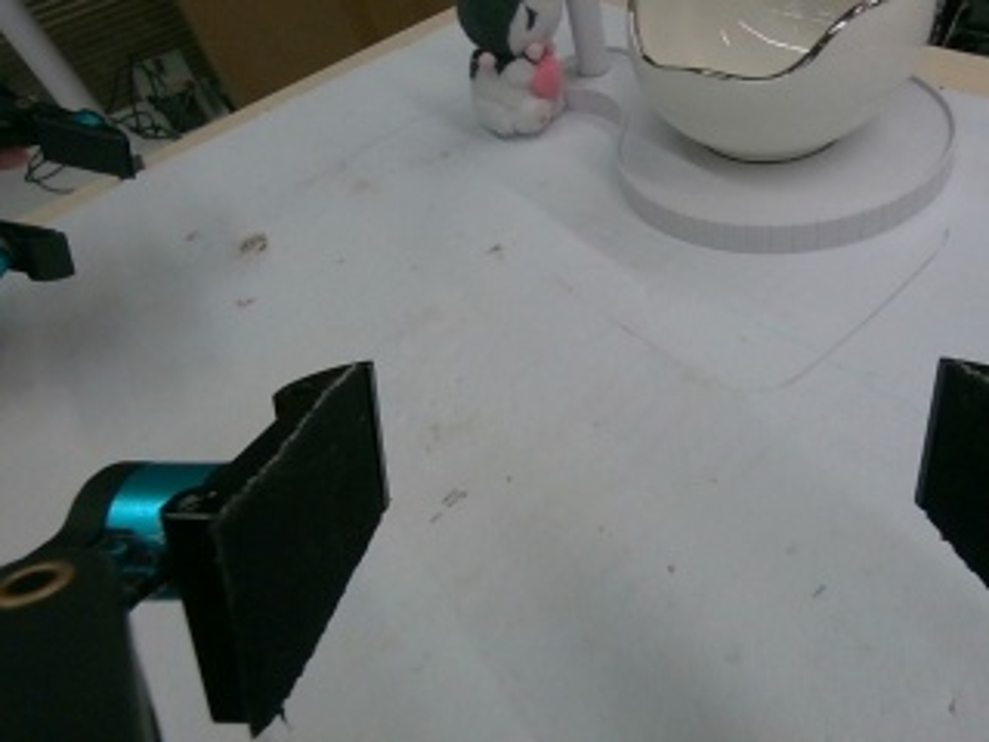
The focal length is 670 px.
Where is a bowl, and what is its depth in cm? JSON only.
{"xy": [777, 78], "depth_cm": 26.7}
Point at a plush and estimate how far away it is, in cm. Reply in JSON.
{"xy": [514, 60], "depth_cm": 38.5}
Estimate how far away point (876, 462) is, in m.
0.218
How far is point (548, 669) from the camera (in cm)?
19.5
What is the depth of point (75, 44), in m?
1.902
